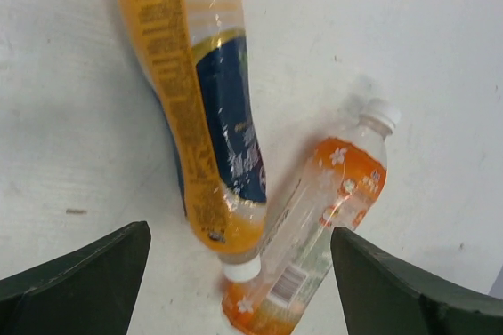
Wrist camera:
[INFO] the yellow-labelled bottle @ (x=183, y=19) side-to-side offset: Left by 2.8 centimeters
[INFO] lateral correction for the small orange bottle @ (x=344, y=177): Right
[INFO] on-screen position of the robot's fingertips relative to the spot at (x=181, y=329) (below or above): Above
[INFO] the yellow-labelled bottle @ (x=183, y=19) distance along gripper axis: 8.7 centimeters
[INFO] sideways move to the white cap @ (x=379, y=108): Right by 10.5 centimeters
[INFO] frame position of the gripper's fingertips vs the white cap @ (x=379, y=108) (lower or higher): Lower
